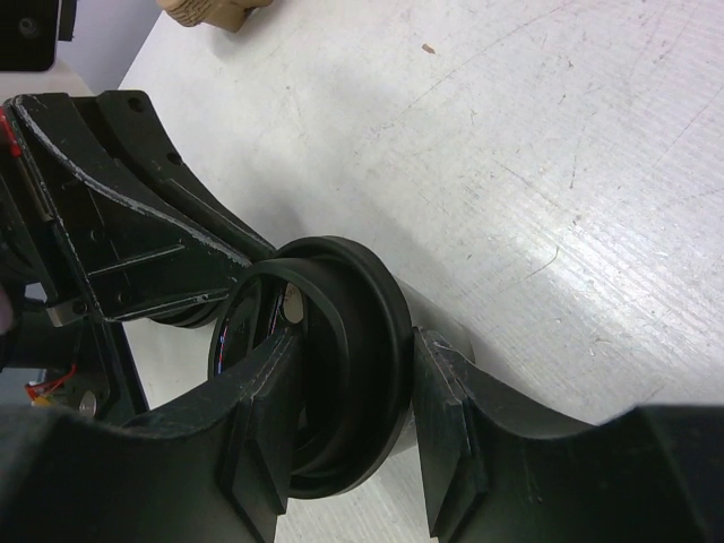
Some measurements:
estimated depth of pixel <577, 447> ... 42 mm.
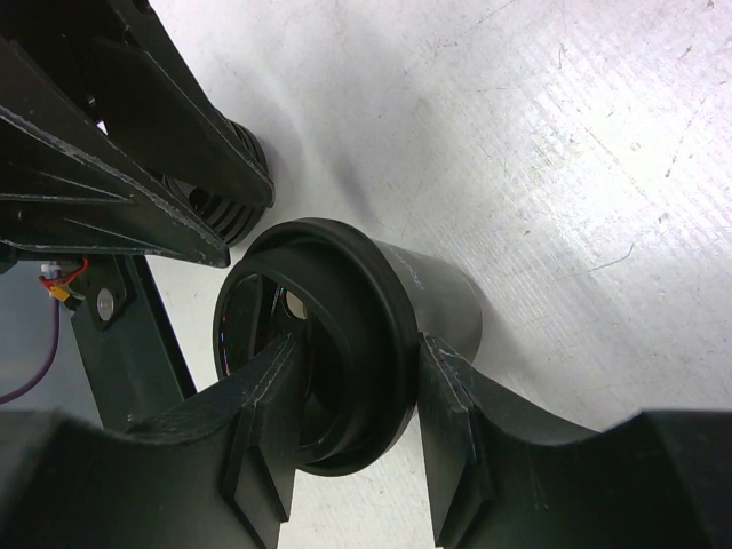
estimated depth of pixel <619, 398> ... 187 mm.
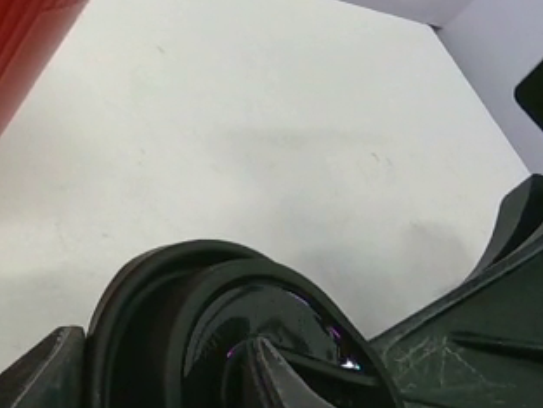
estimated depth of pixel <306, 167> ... 394 mm.
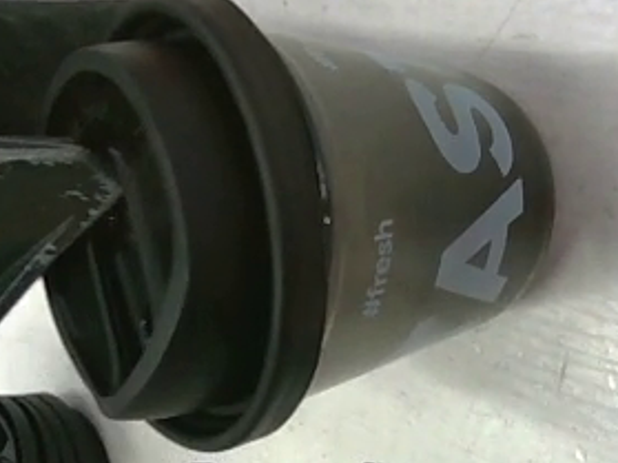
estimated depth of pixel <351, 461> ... 277 mm.
